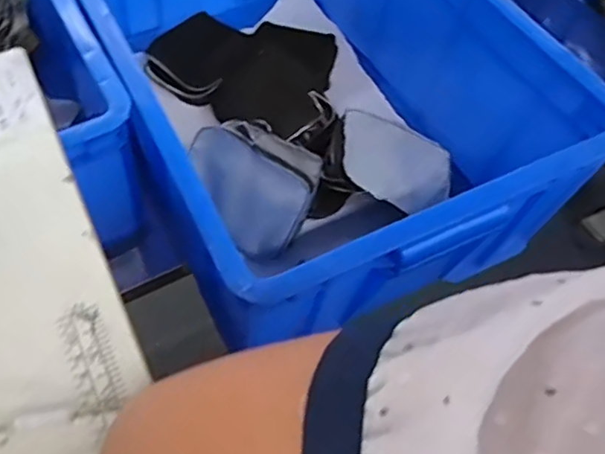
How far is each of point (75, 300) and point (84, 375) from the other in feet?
0.140

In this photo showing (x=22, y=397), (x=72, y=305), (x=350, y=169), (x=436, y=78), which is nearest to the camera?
(x=22, y=397)

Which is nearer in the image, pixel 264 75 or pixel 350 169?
pixel 350 169

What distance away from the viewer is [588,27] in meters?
1.168

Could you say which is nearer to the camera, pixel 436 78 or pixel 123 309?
pixel 123 309

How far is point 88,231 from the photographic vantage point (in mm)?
330

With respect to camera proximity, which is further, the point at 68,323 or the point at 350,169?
the point at 350,169

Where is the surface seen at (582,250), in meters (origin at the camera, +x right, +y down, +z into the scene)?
(0.503, 0.043, 1.177)

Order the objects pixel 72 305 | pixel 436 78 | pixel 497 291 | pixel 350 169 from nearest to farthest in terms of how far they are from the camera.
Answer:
pixel 497 291 < pixel 72 305 < pixel 350 169 < pixel 436 78

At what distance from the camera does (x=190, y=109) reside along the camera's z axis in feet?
2.297

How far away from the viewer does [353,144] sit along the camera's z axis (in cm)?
61.9

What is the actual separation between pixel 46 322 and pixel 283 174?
0.299 m

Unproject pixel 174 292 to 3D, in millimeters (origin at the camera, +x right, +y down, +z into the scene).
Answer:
(-178, 89, 782)

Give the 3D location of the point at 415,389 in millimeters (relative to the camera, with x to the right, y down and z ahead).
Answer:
(32, 48, 179)

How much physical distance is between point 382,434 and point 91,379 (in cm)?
17.0

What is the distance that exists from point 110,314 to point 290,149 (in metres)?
0.331

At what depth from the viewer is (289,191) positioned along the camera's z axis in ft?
1.840

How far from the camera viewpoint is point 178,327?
793 millimetres

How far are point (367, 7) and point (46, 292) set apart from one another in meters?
0.560

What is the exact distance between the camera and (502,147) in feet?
2.060

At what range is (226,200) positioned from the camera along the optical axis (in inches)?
23.33

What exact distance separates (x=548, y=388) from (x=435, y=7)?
1.726 feet

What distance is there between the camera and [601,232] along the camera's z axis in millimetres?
1176
